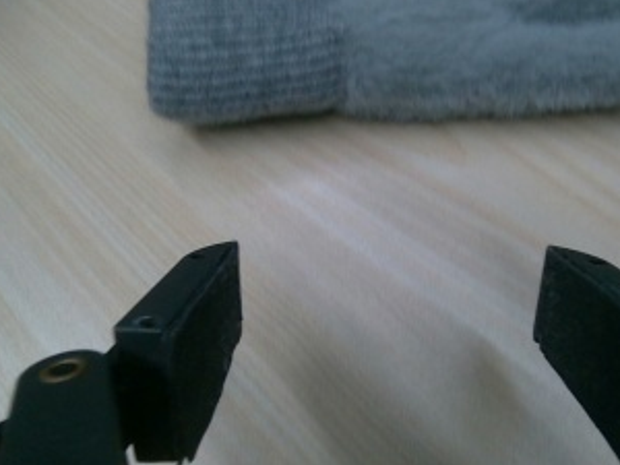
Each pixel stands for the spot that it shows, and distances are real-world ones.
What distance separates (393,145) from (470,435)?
95 mm

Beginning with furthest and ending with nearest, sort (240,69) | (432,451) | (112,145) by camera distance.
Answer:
(112,145) → (240,69) → (432,451)

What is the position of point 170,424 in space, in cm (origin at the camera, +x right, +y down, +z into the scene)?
(-2.0, 2.8, 6.7)

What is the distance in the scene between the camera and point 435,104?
0.154m

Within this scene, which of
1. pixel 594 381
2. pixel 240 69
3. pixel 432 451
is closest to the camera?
pixel 594 381

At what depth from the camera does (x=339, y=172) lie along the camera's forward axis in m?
0.153

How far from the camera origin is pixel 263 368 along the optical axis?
12.6cm

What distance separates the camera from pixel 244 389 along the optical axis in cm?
12.4

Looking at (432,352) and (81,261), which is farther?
(81,261)

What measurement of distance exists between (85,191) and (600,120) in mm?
182

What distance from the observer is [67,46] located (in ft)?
0.647

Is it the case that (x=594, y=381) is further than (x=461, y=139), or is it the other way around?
(x=461, y=139)

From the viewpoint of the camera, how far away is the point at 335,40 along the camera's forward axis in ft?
0.474

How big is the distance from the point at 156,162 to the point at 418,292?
101mm

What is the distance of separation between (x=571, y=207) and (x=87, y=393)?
0.140 metres

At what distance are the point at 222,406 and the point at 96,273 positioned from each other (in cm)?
5.9

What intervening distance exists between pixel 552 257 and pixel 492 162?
2.77 inches

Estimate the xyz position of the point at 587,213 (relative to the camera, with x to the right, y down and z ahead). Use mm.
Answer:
(89, -6, 137)

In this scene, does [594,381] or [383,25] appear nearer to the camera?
[594,381]

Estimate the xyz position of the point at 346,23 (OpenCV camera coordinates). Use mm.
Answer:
(12, -67, 144)

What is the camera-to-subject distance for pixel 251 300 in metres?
0.135

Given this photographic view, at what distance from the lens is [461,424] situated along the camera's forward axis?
11.3 centimetres

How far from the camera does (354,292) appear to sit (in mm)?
133
